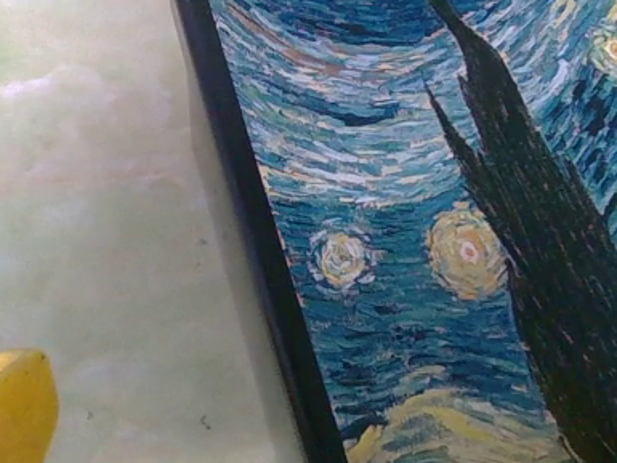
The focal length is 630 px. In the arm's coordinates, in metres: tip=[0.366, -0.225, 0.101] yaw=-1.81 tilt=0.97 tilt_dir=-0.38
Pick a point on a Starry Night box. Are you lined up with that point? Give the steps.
Starry Night box: at (579, 132)
Going straight down, the gripper lands at: (344, 344)
Error right in the image ≈ 0.044 m
Error up in the image ≈ 0.040 m
Image right, in the arm's axes = (cos(yaw), sin(yaw)) = (cos(-1.81), sin(-1.81)) = (-0.237, -0.972)
Image up, in the arm's axes = (-sin(yaw), cos(yaw)) = (0.972, -0.237)
Move = error right * image right + error up * image up = 0.044 * (-0.237, -0.972) + 0.040 * (0.972, -0.237) = (0.028, -0.052) m
Goal = tip + move = (0.366, -0.225) + (0.028, -0.052) = (0.394, -0.277) m
Distance to move = sqrt(0.028^2 + (-0.052)^2) = 0.059 m
Lined up (within 0.02 m)? 0.059 >= 0.02, so no
